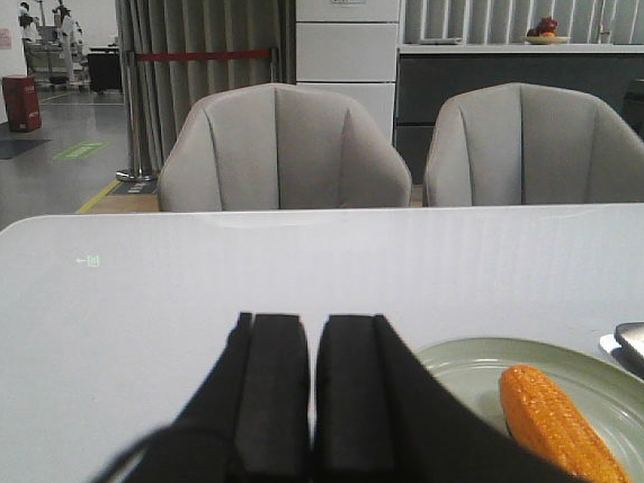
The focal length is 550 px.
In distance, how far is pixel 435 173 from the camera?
1.103 metres

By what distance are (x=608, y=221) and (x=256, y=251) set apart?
1.734 ft

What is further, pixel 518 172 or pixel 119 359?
pixel 518 172

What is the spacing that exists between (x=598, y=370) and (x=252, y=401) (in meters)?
0.413

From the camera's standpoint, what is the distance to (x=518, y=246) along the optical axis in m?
0.738

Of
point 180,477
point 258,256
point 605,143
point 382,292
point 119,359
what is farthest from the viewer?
point 605,143

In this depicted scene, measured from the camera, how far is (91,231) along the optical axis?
797 millimetres

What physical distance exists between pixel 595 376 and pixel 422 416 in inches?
16.03

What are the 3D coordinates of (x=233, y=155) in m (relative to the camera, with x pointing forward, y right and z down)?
(1.110, -0.179, -0.173)

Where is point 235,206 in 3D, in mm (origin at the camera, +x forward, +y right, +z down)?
(1125, -176, -71)

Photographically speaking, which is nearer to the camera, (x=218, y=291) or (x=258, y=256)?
(x=218, y=291)

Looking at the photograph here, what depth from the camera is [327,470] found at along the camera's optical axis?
0.075 meters

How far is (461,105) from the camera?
3.885 feet

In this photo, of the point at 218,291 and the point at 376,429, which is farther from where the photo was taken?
the point at 218,291

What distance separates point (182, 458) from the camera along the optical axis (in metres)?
0.069

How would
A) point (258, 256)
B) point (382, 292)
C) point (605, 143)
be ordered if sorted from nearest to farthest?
1. point (382, 292)
2. point (258, 256)
3. point (605, 143)

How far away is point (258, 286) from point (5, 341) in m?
0.250

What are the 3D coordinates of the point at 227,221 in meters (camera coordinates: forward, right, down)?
(0.841, -0.144, -0.031)

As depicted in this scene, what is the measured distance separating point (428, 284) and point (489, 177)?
63.5 centimetres

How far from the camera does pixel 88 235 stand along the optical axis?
777mm

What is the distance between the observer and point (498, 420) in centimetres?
39.5

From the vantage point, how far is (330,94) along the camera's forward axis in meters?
1.166

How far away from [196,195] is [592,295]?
71.2cm
